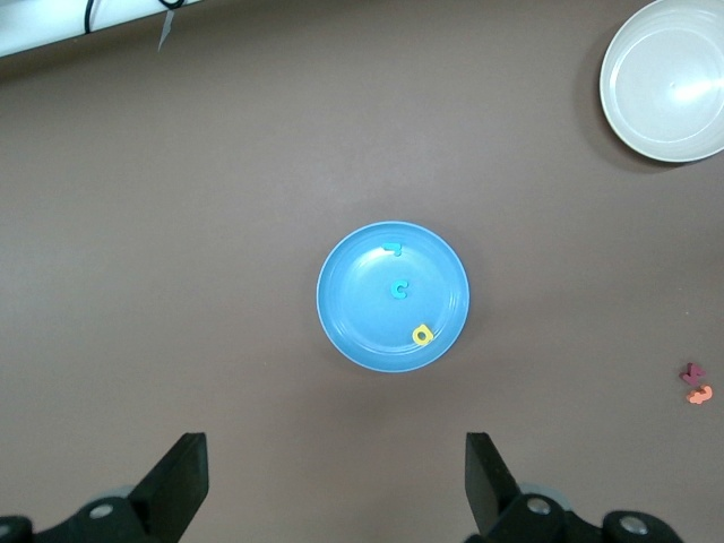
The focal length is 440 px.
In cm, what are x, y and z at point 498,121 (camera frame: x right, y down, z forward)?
(17.2, -20.1, 56.7)

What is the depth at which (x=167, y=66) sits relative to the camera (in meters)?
0.583

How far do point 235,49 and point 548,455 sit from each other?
0.690m

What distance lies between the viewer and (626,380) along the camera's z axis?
1.915 ft

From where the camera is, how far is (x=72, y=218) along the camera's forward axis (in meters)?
0.607

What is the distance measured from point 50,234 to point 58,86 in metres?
0.203

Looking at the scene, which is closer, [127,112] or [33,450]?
[127,112]

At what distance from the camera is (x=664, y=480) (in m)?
0.591

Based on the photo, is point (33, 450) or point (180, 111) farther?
point (33, 450)

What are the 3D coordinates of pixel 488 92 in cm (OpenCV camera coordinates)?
(15.9, -23.8, 56.4)

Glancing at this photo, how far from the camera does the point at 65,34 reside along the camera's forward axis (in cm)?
54.0

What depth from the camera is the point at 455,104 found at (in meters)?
0.568

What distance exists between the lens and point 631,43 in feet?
1.790

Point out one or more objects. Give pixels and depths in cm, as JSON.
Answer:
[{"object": "blue plate", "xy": [352, 307], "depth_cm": 58.8}, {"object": "beige plate", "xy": [669, 80], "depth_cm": 54.8}]

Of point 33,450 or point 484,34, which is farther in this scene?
point 33,450

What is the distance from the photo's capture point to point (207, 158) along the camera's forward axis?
0.590 metres

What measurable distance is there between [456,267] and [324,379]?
236 millimetres

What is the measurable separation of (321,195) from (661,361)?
504 mm
